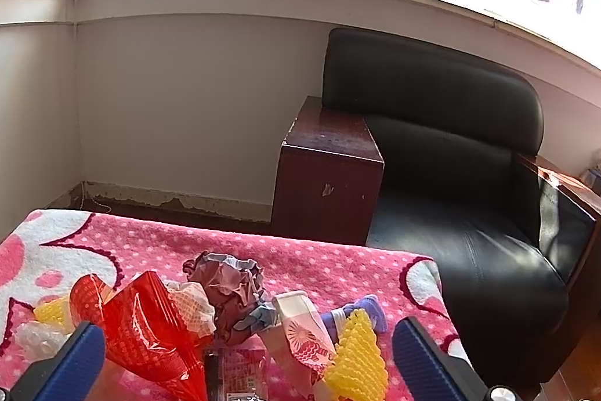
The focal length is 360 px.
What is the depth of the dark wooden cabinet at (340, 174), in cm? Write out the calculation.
Actual span ≈ 18.1 cm
Opposite edges: (277, 162), (380, 183)
Span in pixels = sqrt((380 - 277)^2 + (183 - 162)^2) = 105 px
Depth = focal length * actual span / span in pixels = 360 * 18.1 / 105 = 62.1 cm
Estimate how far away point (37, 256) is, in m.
0.35
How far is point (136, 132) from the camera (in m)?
1.40
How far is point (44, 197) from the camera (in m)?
1.30
